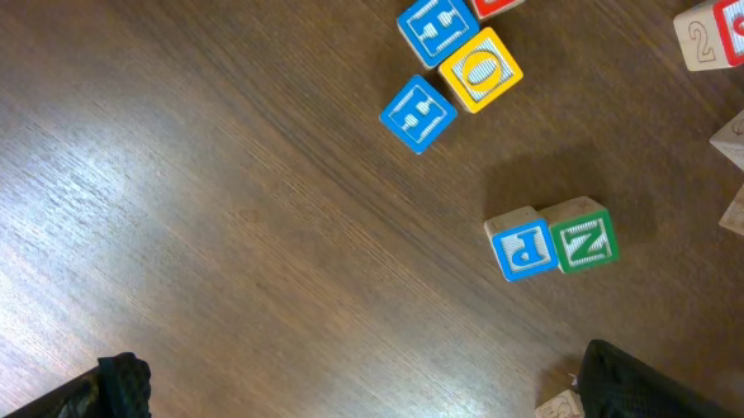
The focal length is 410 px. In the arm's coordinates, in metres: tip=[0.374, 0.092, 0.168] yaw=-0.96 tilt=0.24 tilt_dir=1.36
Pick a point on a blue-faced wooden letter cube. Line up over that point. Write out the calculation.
Blue-faced wooden letter cube: at (417, 115)
Going straight down, the gripper lands at: (395, 205)
Offset right in the image ≈ 0.012 m
Offset up in the image ≈ 0.055 m
Image right, in the arm's axes = (cos(yaw), sin(yaw)) = (cos(-0.96), sin(-0.96)) = (0.574, -0.819)
Image up, in the arm's axes = (-sin(yaw), cos(yaw)) = (0.819, 0.574)
Move = offset right × image right + offset up × image up = 0.012 × (0.574, -0.819) + 0.055 × (0.819, 0.574) = (0.052, 0.022) m
New position = tip + move = (0.374, 0.092) + (0.052, 0.022) = (0.426, 0.114) m
Distance to move = √(0.052² + 0.022²) = 0.056 m
Already lined up (within 0.02 m)? 0.056 ≥ 0.02, so no
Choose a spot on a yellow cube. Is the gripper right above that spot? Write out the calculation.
Yellow cube: at (482, 71)
Going straight down, the gripper lands at: (395, 205)
Offset right in the image ≈ 0.042 m
Offset up in the image ≈ 0.078 m
Image right, in the arm's axes = (cos(yaw), sin(yaw)) = (cos(-0.96), sin(-0.96)) = (0.574, -0.819)
Image up, in the arm's axes = (-sin(yaw), cos(yaw)) = (0.819, 0.574)
Move = offset right × image right + offset up × image up = 0.042 × (0.574, -0.819) + 0.078 × (0.819, 0.574) = (0.088, 0.010) m
New position = tip + move = (0.374, 0.092) + (0.088, 0.010) = (0.462, 0.102) m
Distance to move = √(0.088² + 0.010²) = 0.089 m
Lined up (within 0.02 m)? 0.089 ≥ 0.02, so no
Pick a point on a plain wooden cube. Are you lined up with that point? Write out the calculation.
Plain wooden cube: at (733, 139)
Going straight down, the gripper lands at: (395, 205)
Offset right in the image ≈ 0.172 m
Offset up in the image ≈ 0.047 m
Image right, in the arm's axes = (cos(yaw), sin(yaw)) = (cos(-0.96), sin(-0.96)) = (0.574, -0.819)
Image up, in the arm's axes = (-sin(yaw), cos(yaw)) = (0.819, 0.574)
Move = offset right × image right + offset up × image up = 0.172 × (0.574, -0.819) + 0.047 × (0.819, 0.574) = (0.137, -0.114) m
New position = tip + move = (0.374, 0.092) + (0.137, -0.114) = (0.511, -0.022) m
Distance to move = √(0.137² + (-0.114)²) = 0.178 m
Lined up (within 0.02 m)? 0.178 ≥ 0.02, so no
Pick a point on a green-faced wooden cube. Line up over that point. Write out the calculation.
Green-faced wooden cube: at (577, 219)
Going straight down, the gripper lands at: (395, 205)
Offset right in the image ≈ 0.099 m
Offset up in the image ≈ 0.004 m
Image right, in the arm's axes = (cos(yaw), sin(yaw)) = (cos(-0.96), sin(-0.96)) = (0.574, -0.819)
Image up, in the arm's axes = (-sin(yaw), cos(yaw)) = (0.819, 0.574)
Move = offset right × image right + offset up × image up = 0.099 × (0.574, -0.819) + 0.004 × (0.819, 0.574) = (0.060, -0.079) m
New position = tip + move = (0.374, 0.092) + (0.060, -0.079) = (0.434, 0.013) m
Distance to move = √(0.060² + (-0.079)²) = 0.099 m
Already lined up (within 0.02 m)? 0.099 ≥ 0.02, so no
